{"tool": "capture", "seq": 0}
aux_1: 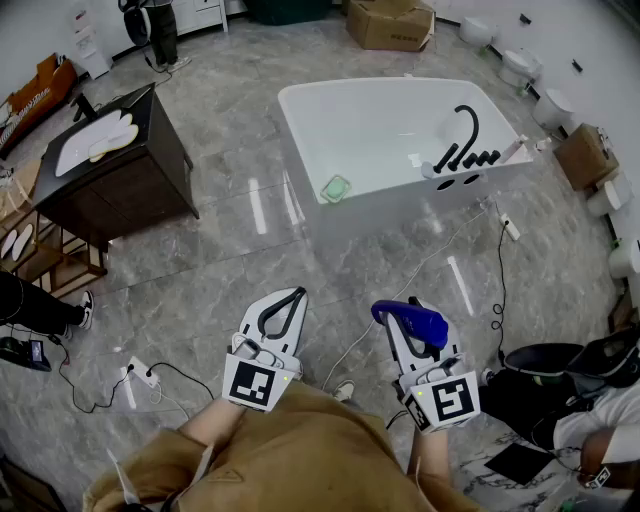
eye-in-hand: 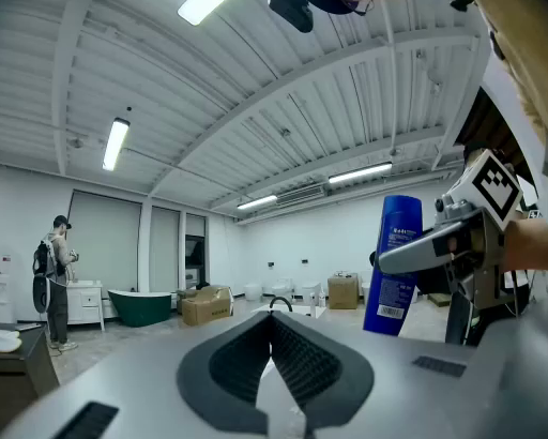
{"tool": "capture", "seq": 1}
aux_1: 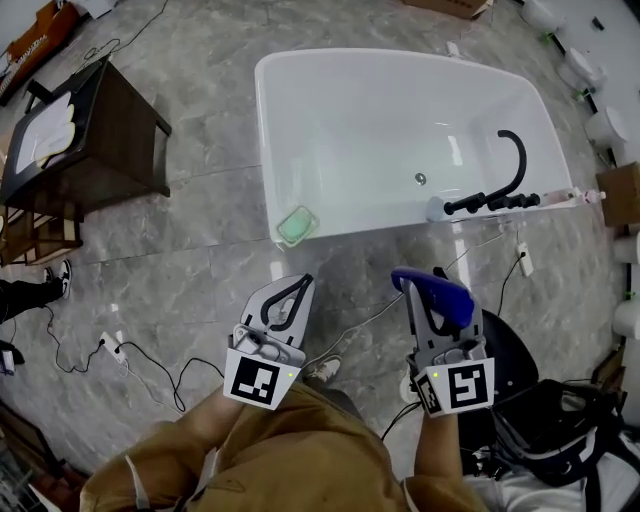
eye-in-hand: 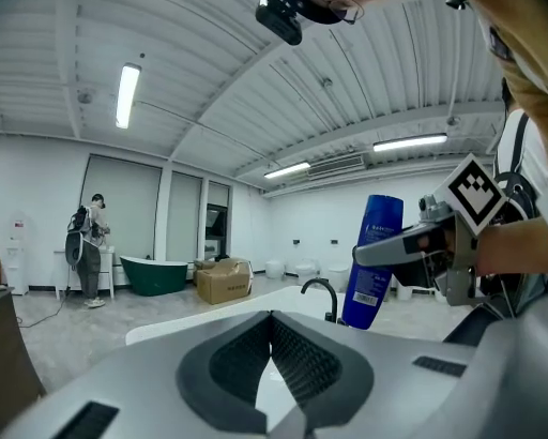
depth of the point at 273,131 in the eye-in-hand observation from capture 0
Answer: 2.20 meters.
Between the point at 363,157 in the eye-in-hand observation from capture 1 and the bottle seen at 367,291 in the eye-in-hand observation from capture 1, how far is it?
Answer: 3.62 meters.
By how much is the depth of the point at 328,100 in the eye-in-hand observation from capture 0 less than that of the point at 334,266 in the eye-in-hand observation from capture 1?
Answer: 1.80 meters.
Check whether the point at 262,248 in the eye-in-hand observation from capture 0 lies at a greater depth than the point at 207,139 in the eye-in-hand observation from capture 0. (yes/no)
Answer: Yes.
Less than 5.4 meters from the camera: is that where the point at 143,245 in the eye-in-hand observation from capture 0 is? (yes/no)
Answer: Yes.
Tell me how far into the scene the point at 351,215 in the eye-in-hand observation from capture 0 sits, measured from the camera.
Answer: 3.95 meters.
